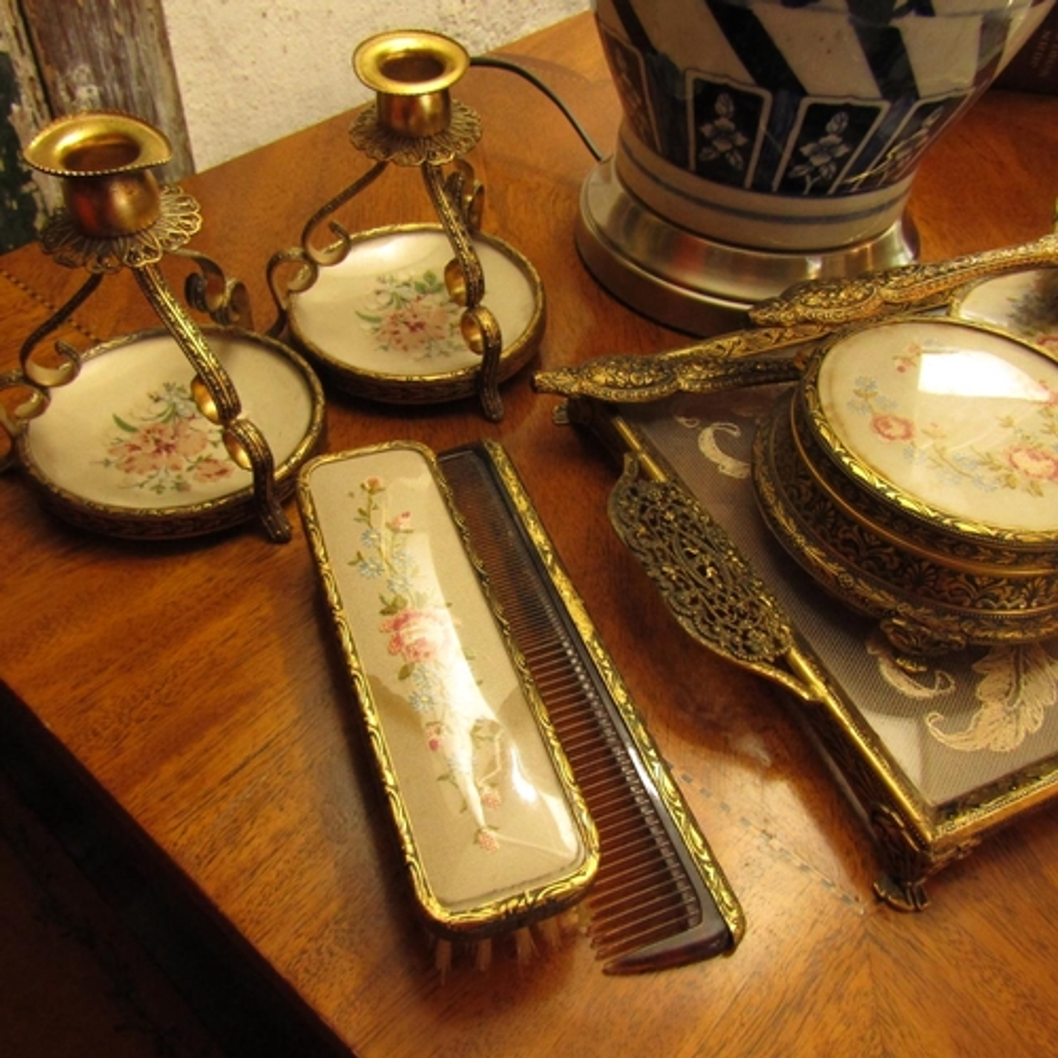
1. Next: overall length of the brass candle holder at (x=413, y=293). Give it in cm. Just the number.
13.3
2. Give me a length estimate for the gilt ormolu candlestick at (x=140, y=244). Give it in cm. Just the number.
13.7
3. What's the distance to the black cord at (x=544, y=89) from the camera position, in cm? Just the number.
72.6
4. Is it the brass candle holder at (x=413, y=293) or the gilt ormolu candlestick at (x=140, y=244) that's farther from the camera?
brass candle holder
